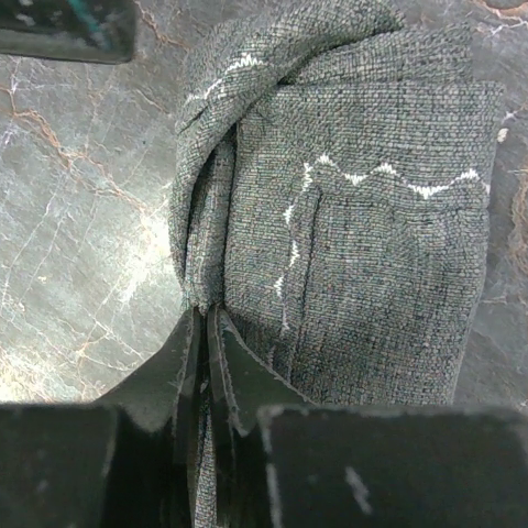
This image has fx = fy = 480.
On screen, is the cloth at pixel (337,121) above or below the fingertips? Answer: The cloth at pixel (337,121) appears above the fingertips in the picture.
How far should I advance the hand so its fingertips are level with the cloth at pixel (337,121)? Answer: 1.2 inches.
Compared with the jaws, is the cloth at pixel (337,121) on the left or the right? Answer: Looks like right.
